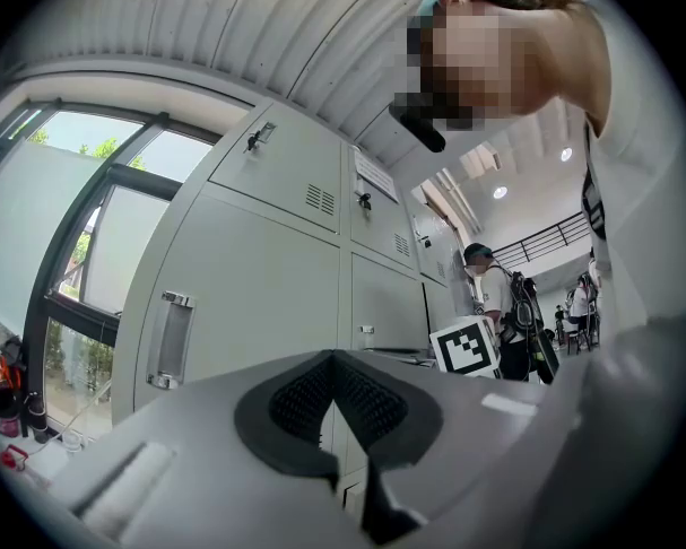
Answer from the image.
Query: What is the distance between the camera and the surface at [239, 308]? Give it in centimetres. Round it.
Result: 19 cm
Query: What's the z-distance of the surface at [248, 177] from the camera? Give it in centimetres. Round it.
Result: 25 cm
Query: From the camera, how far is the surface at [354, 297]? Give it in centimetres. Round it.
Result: 31 cm
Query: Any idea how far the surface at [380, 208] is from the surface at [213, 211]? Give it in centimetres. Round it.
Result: 43 cm
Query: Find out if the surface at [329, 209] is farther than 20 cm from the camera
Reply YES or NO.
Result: YES
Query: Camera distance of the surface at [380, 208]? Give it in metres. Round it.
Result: 0.49 m
